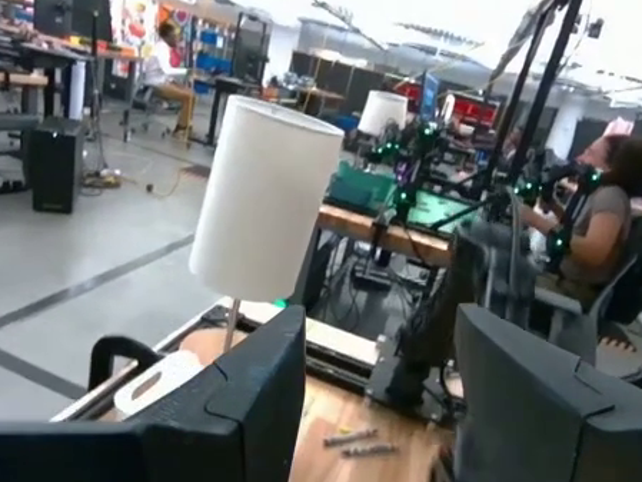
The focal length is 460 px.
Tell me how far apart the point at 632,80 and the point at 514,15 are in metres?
1.345

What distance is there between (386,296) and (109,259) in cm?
174.0

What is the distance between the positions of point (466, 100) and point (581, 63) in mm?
1232

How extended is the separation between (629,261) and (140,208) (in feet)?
11.294

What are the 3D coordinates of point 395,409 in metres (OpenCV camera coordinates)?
(0.122, 0.276, 0.746)

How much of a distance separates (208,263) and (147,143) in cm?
568.0

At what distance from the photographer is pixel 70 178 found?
335.6 cm

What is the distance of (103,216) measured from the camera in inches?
139.91

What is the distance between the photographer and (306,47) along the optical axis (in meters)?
5.441

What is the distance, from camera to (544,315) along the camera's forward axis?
1.962 meters

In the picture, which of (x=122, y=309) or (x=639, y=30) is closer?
(x=122, y=309)

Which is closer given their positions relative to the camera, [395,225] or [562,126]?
[395,225]

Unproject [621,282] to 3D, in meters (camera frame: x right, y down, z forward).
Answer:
(1.283, 0.177, 1.903)

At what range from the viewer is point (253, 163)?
0.566 meters

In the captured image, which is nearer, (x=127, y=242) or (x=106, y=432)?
(x=106, y=432)

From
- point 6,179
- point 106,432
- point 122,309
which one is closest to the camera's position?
point 106,432

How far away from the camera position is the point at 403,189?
2027 millimetres

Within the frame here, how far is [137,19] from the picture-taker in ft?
18.384

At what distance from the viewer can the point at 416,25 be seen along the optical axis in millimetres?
4884

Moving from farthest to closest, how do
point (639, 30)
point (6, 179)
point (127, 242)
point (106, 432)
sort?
point (639, 30) → point (6, 179) → point (127, 242) → point (106, 432)

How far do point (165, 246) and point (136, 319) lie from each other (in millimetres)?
992

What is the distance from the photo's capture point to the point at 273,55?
558.4 centimetres

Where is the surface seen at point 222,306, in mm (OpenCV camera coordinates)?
(-186, 125, 887)
